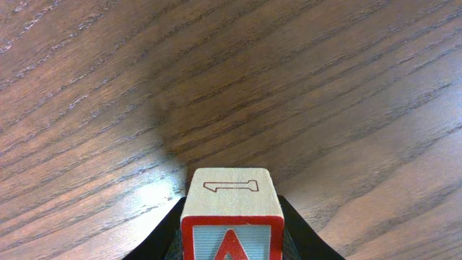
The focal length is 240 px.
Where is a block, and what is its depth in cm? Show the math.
Location: (232, 216)
Opposite edges: (182, 214), (282, 214)
Apparent span = 282 − 182 = 100 px
Physical span ≈ 2.9 cm
Depth = focal length × physical span ÷ apparent span = 240 × 2.9 ÷ 100 = 7.0 cm
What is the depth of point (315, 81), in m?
0.084
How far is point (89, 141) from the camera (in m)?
0.090
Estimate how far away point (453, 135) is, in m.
0.091
